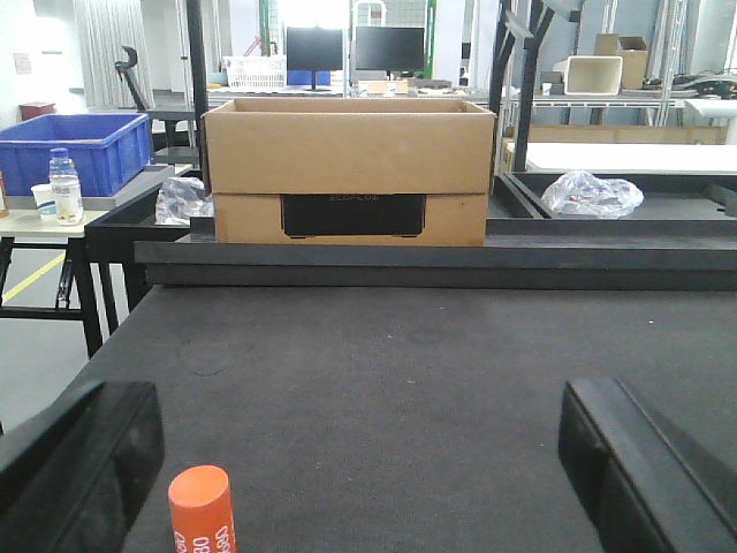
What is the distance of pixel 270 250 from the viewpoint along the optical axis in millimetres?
949

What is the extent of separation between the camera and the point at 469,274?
38.17 inches

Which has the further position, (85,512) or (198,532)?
(198,532)

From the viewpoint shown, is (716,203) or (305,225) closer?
(305,225)

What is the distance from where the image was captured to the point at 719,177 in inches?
77.14

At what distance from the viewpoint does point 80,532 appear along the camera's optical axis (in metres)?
0.07

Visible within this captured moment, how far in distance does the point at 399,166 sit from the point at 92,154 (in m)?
0.97

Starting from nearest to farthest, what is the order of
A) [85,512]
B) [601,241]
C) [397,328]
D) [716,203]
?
1. [85,512]
2. [397,328]
3. [601,241]
4. [716,203]

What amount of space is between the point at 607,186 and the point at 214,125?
126.9 cm

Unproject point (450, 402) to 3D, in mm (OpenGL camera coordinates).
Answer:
(108, -175, -678)

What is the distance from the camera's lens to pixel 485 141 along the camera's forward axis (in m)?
0.92

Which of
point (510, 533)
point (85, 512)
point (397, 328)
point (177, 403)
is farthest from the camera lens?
point (397, 328)

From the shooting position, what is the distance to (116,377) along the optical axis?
0.73 m

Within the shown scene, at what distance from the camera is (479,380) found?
0.72 metres

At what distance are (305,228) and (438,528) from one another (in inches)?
22.22

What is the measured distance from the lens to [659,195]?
76.01 inches

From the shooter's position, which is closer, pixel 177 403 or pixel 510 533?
pixel 510 533

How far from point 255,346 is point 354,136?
361 millimetres

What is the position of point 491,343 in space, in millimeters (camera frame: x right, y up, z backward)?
(185, -126, -807)

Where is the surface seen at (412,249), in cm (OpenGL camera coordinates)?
(8.9, 0.8, -94.9)

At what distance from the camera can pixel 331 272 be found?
38.20 inches

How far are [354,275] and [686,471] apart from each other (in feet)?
2.94

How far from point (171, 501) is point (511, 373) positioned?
45.5cm
